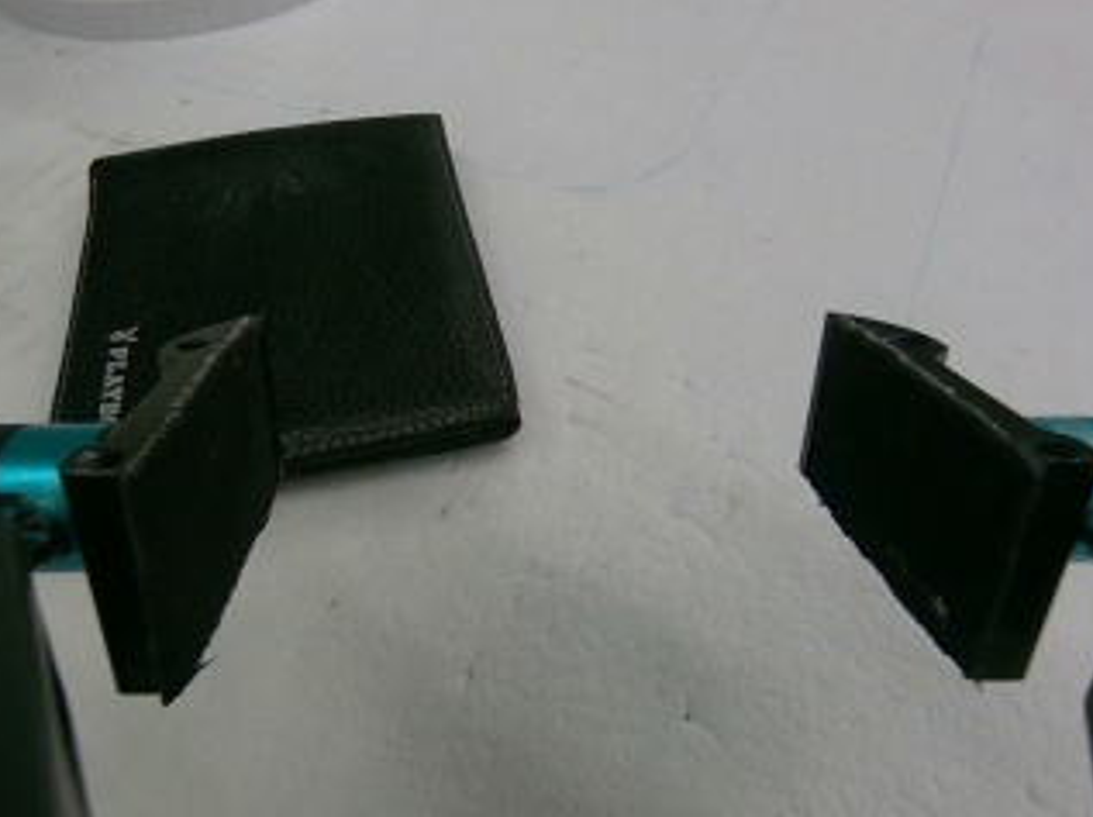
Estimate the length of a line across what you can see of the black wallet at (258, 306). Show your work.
Physical span ≈ 9.2 cm
Edges: (71, 335), (480, 272)
Span in pixels = √((480 − 71)² + (335 − 272)²) = 414 px
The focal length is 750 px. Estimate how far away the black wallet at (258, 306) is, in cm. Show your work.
Depth = focal length × physical span ÷ span in pixels = 750 × 9.2 ÷ 414 = 16.7 cm
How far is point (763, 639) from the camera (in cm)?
13.2
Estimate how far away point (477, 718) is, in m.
0.126
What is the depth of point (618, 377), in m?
0.170
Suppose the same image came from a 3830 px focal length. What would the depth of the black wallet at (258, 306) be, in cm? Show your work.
Depth = focal length × physical span ÷ span in pixels = 3830 × 9.2 ÷ 414 = 85.1 cm
